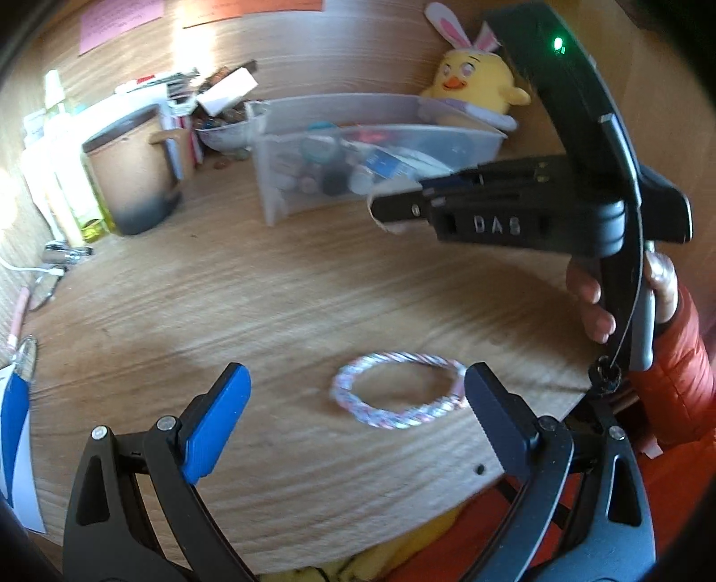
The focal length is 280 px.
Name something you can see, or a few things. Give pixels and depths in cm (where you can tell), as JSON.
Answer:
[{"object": "braided ring", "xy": [398, 390]}, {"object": "desk", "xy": [223, 291], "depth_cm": 17.4}]

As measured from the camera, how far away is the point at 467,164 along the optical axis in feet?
0.84

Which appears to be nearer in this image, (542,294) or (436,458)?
(436,458)

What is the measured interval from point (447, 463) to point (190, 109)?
0.41 m

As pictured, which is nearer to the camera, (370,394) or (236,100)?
(370,394)

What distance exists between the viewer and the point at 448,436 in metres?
0.12

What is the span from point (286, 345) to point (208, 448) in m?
0.09

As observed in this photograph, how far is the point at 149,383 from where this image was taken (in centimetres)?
12.4

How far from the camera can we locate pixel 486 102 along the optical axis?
1.030 ft

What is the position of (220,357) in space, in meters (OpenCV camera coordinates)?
(-0.080, 0.039, 0.143)

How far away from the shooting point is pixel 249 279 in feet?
0.60

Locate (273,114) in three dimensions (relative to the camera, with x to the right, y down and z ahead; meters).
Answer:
(-0.103, -0.211, 0.273)

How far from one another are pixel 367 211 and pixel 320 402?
16.8 cm

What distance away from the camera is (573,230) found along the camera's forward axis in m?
0.07

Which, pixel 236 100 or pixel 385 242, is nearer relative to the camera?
pixel 385 242

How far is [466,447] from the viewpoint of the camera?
0.12 metres

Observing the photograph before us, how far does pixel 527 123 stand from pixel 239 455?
571 mm

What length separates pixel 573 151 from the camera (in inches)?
2.77
